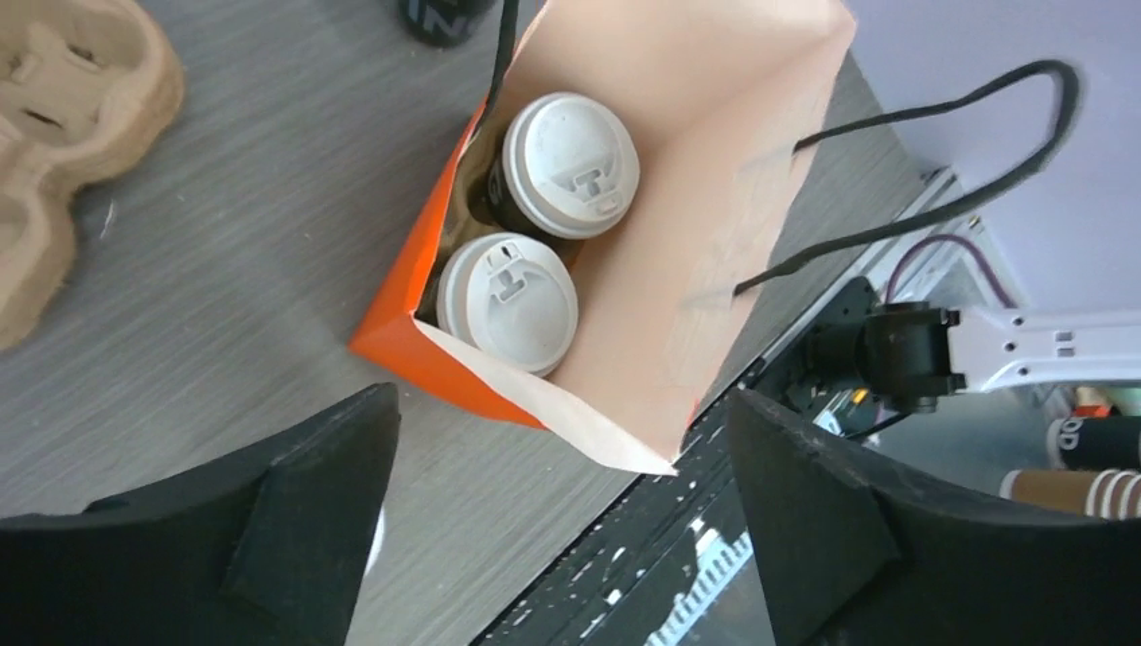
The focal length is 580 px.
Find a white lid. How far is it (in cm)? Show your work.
Location: (505, 296)
Endpoints: (447, 265), (576, 327)
Size in pixels = √((576 - 447)² + (327 - 265)²) = 143 px
True size ≈ 8.4 cm
Depth = focal length × true size / size in pixels = 580 × 8.4 / 143 = 34.1 cm
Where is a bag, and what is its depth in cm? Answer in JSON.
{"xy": [711, 73], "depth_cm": 31.5}
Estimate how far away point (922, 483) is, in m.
0.084
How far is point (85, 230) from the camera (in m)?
0.354
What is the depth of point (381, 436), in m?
0.140
